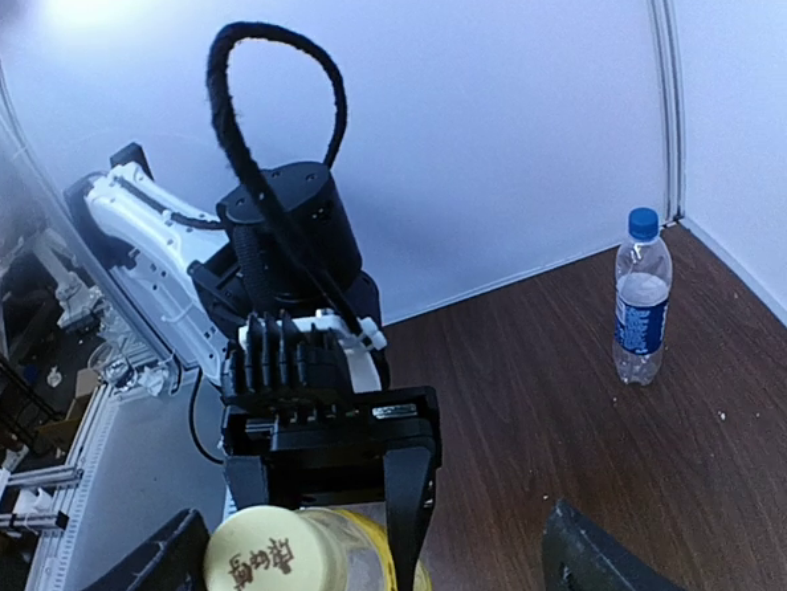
If a pointer landed on the blue-capped bottle located at <644, 261> when it was meant for the yellow bottle located at <276, 562>, which direction would correct it, right or left?
left
Suppose a radar at the camera lens pinged once. Would the echo off the yellow bottle located at <276, 562> arrive before the echo off the blue-capped bottle located at <644, 261>?
yes
Measuring each object's horizontal distance from the right edge of the image, which is closer, the yellow bottle located at <276, 562> or the blue-capped bottle located at <644, 261>?
the blue-capped bottle
